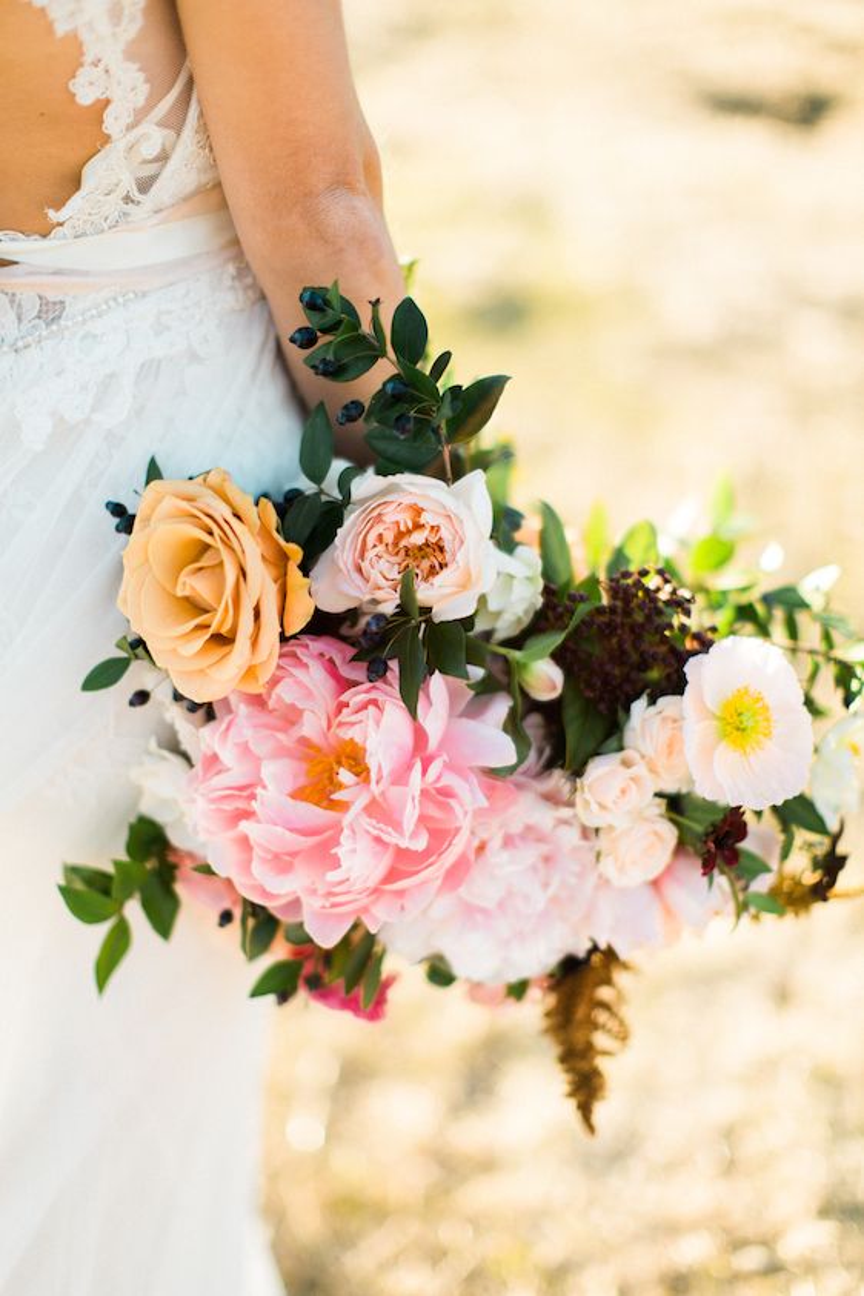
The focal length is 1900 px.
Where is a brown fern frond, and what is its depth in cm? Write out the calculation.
Pixel: (588, 1024)
Edges: (589, 1133), (592, 950)
Span in the image = sqrt((592 - 589)^2 + (1133 - 950)^2) = 183 px
Physical span ≈ 9.6 cm
Depth = focal length * physical span / span in the image = 1900 * 9.6 / 183 = 99.7 cm
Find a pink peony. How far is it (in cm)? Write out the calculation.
Pixel: (345, 790)
Edges: (197, 827), (511, 747)
Span in the image = sqrt((511 - 197)^2 + (827 - 747)^2) = 324 px
Physical span ≈ 14.8 cm
Depth = focal length * physical span / span in the image = 1900 * 14.8 / 324 = 86.8 cm
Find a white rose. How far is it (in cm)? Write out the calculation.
Pixel: (411, 544)
Edges: (312, 572), (491, 525)
Span in the image = sqrt((491 - 312)^2 + (572 - 525)^2) = 185 px
Physical span ≈ 8.2 cm
Depth = focal length * physical span / span in the image = 1900 * 8.2 / 185 = 84.2 cm
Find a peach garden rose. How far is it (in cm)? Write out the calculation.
Pixel: (211, 586)
Edges: (186, 481), (235, 687)
Span in the image = sqrt((235 - 186)^2 + (687 - 481)^2) = 212 px
Physical span ≈ 9.4 cm
Depth = focal length * physical span / span in the image = 1900 * 9.4 / 212 = 84.2 cm
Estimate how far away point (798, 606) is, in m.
1.040
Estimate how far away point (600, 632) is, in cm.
91.4
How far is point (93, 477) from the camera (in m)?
0.918
